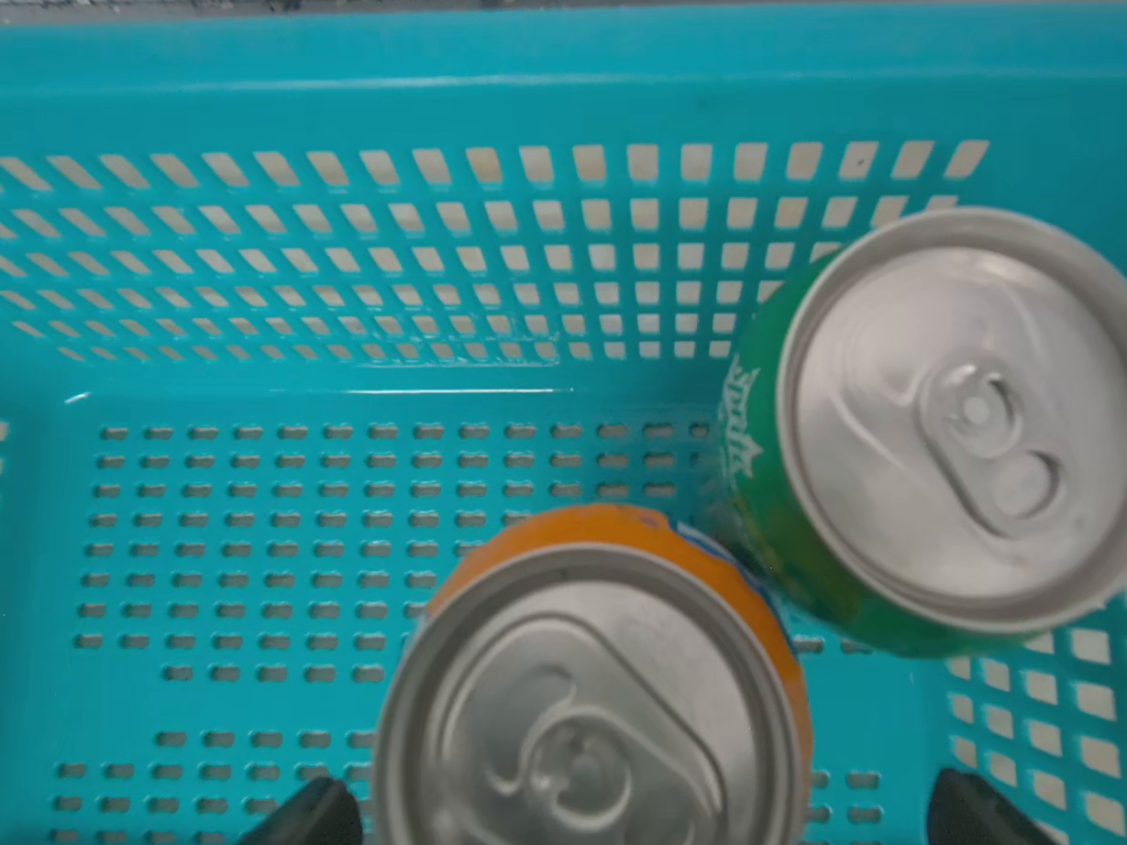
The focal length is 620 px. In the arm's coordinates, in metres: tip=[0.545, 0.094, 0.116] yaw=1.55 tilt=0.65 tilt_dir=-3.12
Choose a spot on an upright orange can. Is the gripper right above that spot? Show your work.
Upright orange can: at (588, 736)
Going straight down, the gripper lands at: (650, 788)
Error right in the image ≈ -0.007 m
Error up in the image ≈ 0.012 m
Image right, in the arm's axes = (cos(yaw), sin(yaw)) = (cos(1.55), sin(1.55)) = (0.021, 1.000)
Image up, in the arm's axes = (-sin(yaw), cos(yaw)) = (-1.000, 0.021)
Move = error right × image right + error up × image up = -0.007 × (0.021, 1.000) + 0.012 × (-1.000, 0.021) = (-0.012, -0.007) m
New position = tip + move = (0.545, 0.094) + (-0.012, -0.007) = (0.533, 0.087) m
Distance to move = √((-0.012)² + (-0.007)²) = 0.014 m
Lined up (within 0.02 m)? 0.014 < 0.02, so yes
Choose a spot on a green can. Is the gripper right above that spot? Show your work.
Green can: at (959, 422)
Going straight down, the gripper lands at: (650, 788)
Error right in the image ≈ 0.043 m
Error up in the image ≈ 0.050 m
Image right, in the arm's axes = (cos(yaw), sin(yaw)) = (cos(1.55), sin(1.55)) = (0.021, 1.000)
Image up, in the arm's axes = (-sin(yaw), cos(yaw)) = (-1.000, 0.021)
Move = error right × image right + error up × image up = 0.043 × (0.021, 1.000) + 0.050 × (-1.000, 0.021) = (-0.049, 0.044) m
New position = tip + move = (0.545, 0.094) + (-0.049, 0.044) = (0.496, 0.138) m
Distance to move = √((-0.049)² + 0.044²) = 0.066 m
Lined up (within 0.02 m)? 0.066 ≥ 0.02, so no
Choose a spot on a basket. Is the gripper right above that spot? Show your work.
Basket: at (540, 69)
Going straight down, the gripper lands at: (650, 788)
Error right in the image ≈ -0.020 m
Error up in the image ≈ 0.115 m
Image right, in the arm's axes = (cos(yaw), sin(yaw)) = (cos(1.55), sin(1.55)) = (0.021, 1.000)
Image up, in the arm's axes = (-sin(yaw), cos(yaw)) = (-1.000, 0.021)
Move = error right × image right + error up × image up = -0.020 × (0.021, 1.000) + 0.115 × (-1.000, 0.021) = (-0.115, -0.018) m
New position = tip + move = (0.545, 0.094) + (-0.115, -0.018) = (0.430, 0.076) m
Distance to move = √((-0.115)² + (-0.018)²) = 0.116 m
Lined up (within 0.02 m)? 0.116 ≥ 0.02, so no
